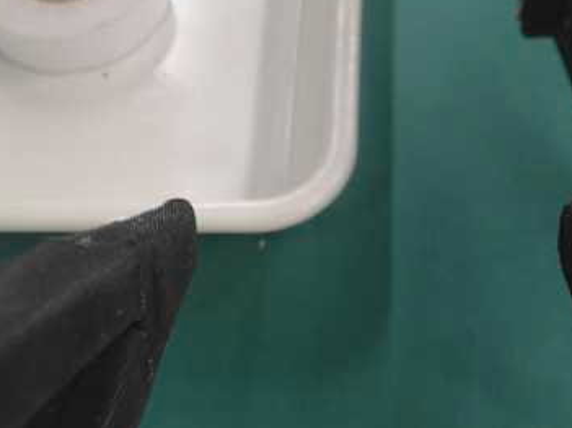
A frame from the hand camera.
The distance between the lens and the spot at pixel (x=72, y=332) is 11.7 centimeters.
Seen from the camera, the spot at pixel (x=308, y=257) lies at a depth of 36.5 centimeters.
The distance separating the spot at pixel (x=308, y=257) and the spot at pixel (x=196, y=275) is roughly 4.0 centimeters.
